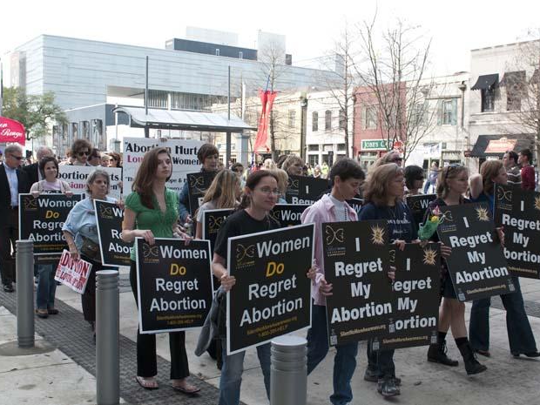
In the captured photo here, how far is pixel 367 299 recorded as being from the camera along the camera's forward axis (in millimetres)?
4411

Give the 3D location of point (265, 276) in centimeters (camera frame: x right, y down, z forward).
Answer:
(-3, 45, 375)

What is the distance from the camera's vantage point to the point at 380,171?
4685 mm

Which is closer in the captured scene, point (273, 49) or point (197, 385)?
point (197, 385)

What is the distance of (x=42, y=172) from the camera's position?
335 inches

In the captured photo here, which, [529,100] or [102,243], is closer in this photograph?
[102,243]

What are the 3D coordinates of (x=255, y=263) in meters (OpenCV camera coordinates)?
(-0.09, 0.37, 3.67)

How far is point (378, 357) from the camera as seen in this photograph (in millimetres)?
4876

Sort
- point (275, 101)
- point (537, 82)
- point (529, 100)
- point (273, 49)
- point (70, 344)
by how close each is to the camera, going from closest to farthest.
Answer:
point (70, 344)
point (537, 82)
point (529, 100)
point (273, 49)
point (275, 101)

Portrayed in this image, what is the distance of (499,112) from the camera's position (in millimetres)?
36645

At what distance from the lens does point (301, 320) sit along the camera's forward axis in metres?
4.07

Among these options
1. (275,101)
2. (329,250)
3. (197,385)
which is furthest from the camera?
(275,101)

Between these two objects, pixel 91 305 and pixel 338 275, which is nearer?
pixel 338 275

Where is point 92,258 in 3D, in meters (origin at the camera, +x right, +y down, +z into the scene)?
(-1.86, 0.58, 6.40)

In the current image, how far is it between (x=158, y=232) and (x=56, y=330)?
2.54 m

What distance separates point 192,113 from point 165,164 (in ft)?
31.5

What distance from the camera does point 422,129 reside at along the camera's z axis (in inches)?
1630

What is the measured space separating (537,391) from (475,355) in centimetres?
85

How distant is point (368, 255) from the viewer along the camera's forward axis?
439 cm

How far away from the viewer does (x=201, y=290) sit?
490cm

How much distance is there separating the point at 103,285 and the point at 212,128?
33.1ft

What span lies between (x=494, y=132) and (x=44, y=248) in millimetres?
35094

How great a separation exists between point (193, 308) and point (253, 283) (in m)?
1.30
